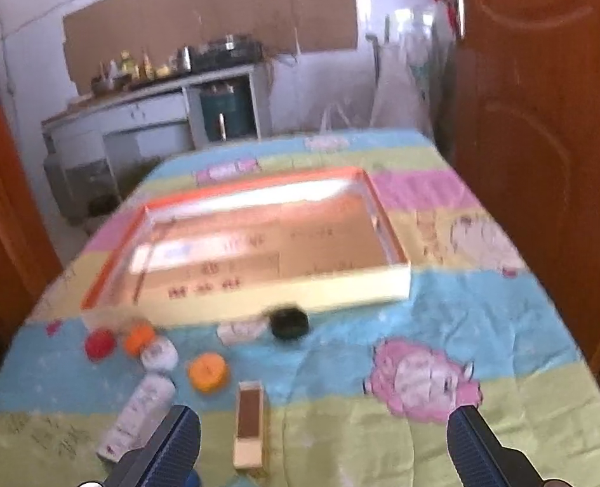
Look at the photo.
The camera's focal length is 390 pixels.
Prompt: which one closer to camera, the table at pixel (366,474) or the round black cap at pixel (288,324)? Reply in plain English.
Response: That's the table.

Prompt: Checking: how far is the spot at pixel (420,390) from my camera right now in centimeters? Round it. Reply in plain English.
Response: I'd say 24 centimeters.

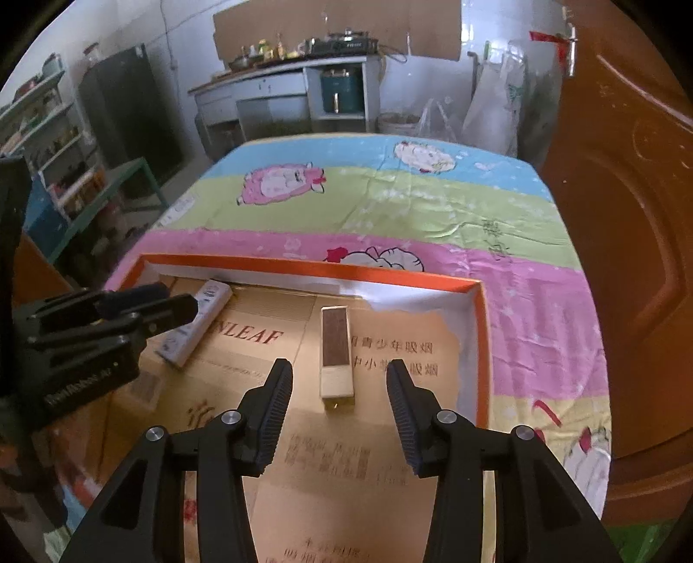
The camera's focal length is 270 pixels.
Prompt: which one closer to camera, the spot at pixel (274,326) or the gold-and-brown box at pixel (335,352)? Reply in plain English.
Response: That's the gold-and-brown box at pixel (335,352).

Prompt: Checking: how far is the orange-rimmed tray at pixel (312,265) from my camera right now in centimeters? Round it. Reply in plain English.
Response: I'd say 17 centimeters.

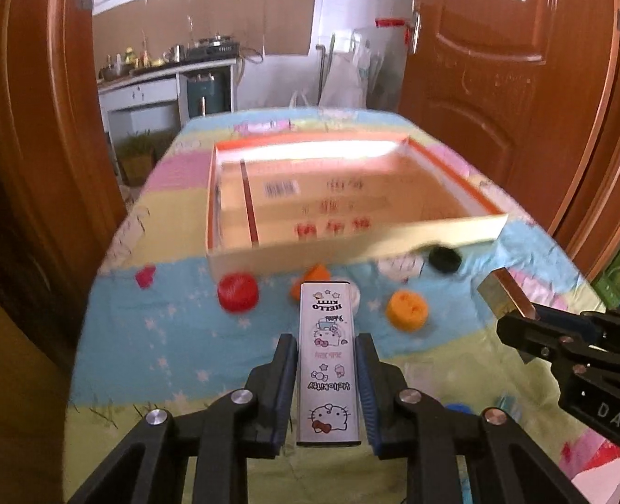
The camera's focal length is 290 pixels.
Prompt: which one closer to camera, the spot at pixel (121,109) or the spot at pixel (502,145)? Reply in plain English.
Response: That's the spot at pixel (502,145).

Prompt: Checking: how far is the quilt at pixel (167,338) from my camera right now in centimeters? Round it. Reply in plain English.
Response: I'd say 18 centimeters.

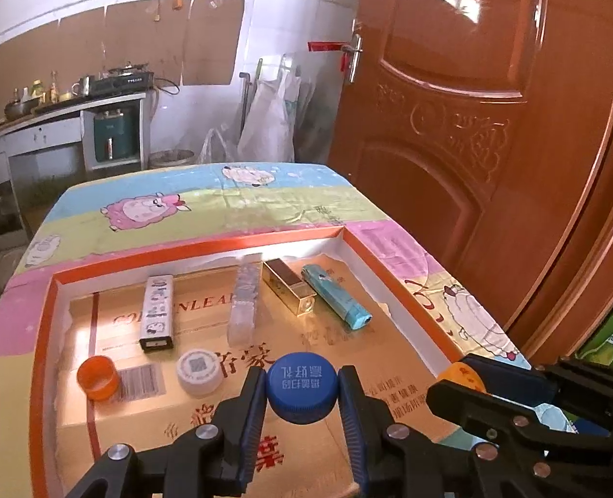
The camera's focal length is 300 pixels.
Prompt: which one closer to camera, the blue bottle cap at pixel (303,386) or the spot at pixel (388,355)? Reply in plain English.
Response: That's the blue bottle cap at pixel (303,386).

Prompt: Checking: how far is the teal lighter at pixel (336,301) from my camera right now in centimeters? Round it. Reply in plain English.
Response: I'd say 25 centimeters.

